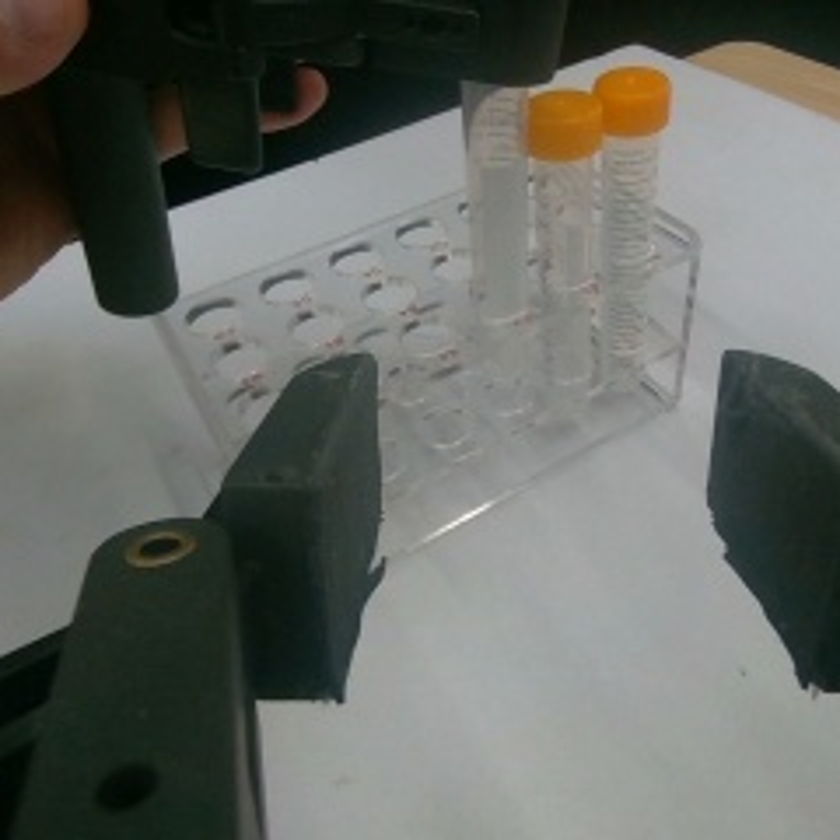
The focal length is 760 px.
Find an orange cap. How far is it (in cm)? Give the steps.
Pixel: (635, 89)
Edges: (603, 101), (670, 101)
Apparent size = 670 - 603 = 67 px
Physical size ~ 1.8 cm
Depth = focal length * physical size / apparent size = 760 * 1.8 / 67 = 20.4 cm
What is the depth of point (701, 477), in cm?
26.0
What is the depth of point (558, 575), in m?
0.237
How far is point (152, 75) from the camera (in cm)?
14.7
